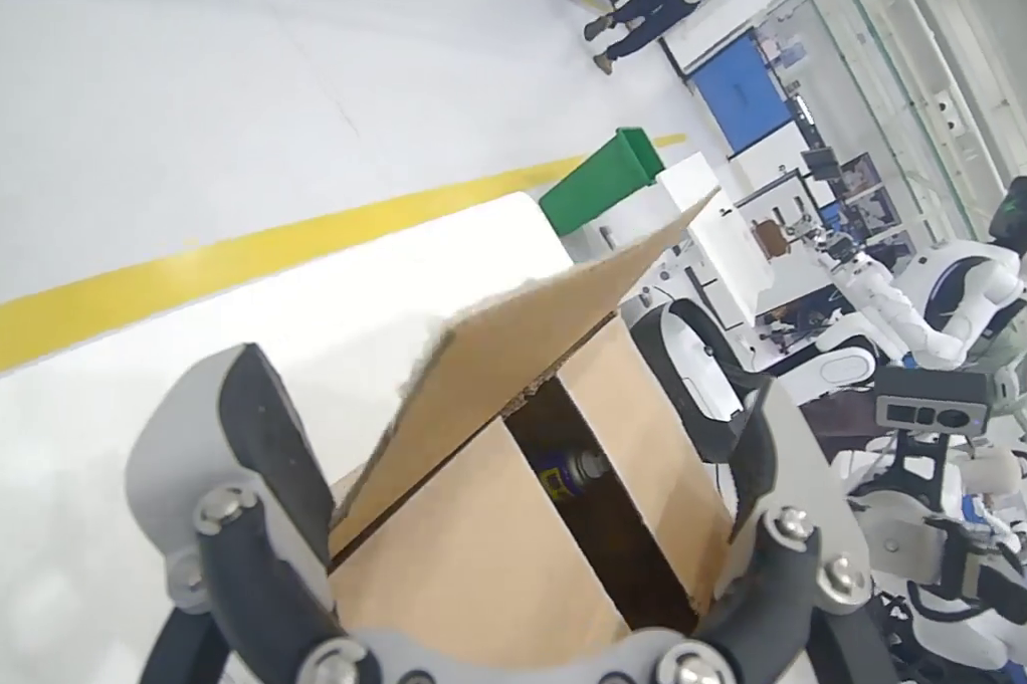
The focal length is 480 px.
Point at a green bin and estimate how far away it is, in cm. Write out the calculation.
Pixel: (627, 164)
Edges: (586, 159), (614, 204)
Size in pixels = √((614 - 586)² + (204 - 159)²) = 53 px
Physical size ≈ 20.4 cm
Depth = focal length · physical size / size in pixels = 480 · 20.4 / 53 = 184.8 cm
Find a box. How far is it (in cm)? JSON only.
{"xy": [452, 546], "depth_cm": 18.8}
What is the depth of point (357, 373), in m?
0.38
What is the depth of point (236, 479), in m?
0.08
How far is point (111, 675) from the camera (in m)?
0.22
